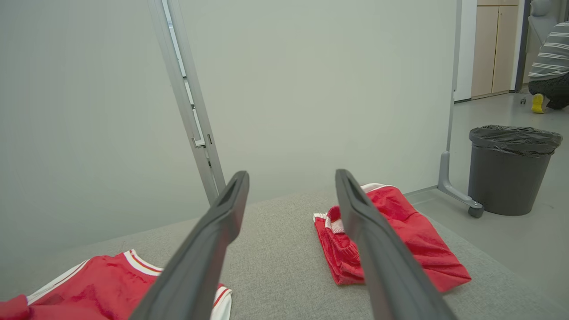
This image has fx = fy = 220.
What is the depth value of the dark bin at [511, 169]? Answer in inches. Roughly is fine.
The camera is separated from the dark bin at [511, 169] by 31 in.

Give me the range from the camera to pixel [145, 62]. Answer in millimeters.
The depth of pixel [145, 62] is 629 mm.

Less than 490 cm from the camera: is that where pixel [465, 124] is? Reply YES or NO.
YES

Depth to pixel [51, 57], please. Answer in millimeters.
The camera is separated from pixel [51, 57] by 573 mm.

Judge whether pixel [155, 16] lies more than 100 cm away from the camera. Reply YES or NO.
NO

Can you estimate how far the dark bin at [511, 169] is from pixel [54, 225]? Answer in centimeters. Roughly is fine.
From pixel [54, 225] to the dark bin at [511, 169] it is 163 cm.

